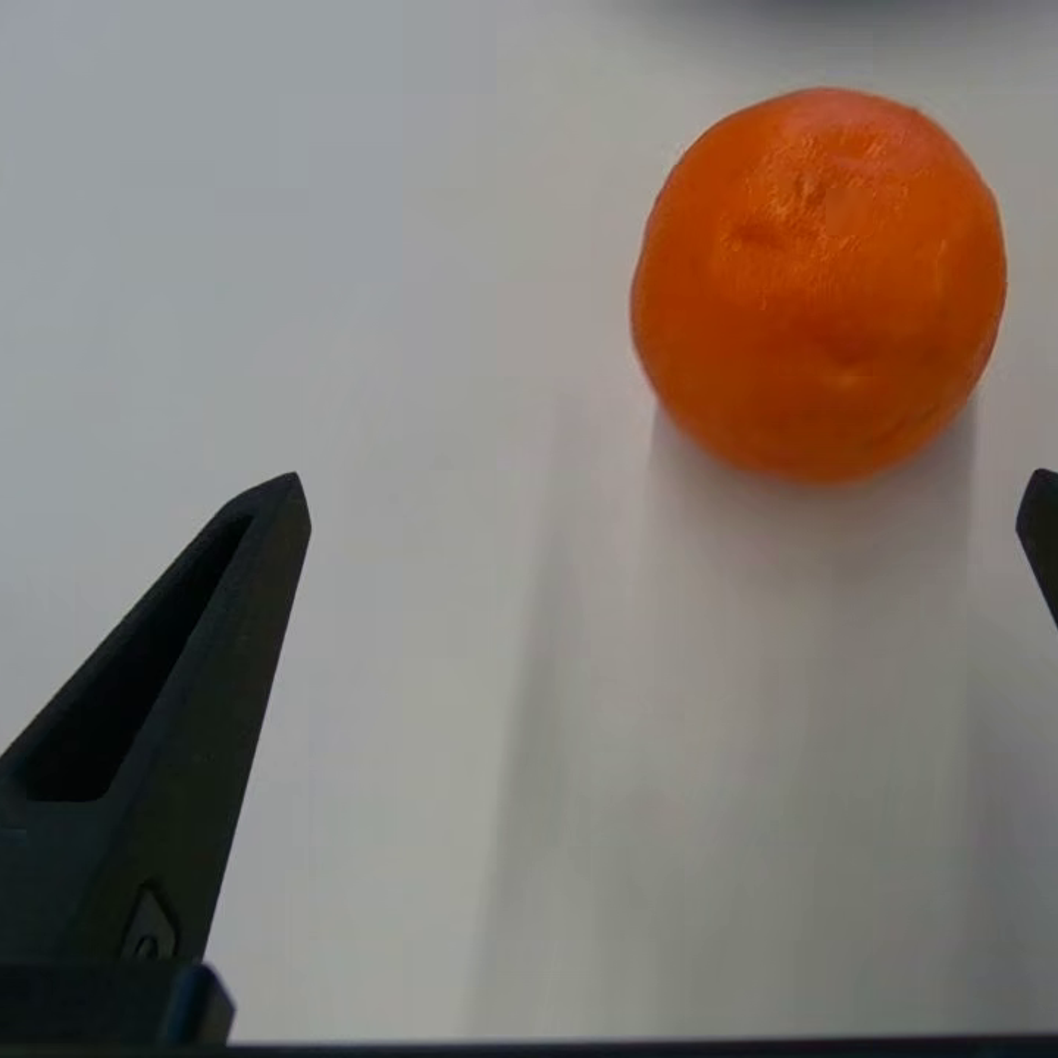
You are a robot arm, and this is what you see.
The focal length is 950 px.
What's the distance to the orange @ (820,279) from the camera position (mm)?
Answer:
162 mm.
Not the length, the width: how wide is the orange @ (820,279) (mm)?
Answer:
67 mm.
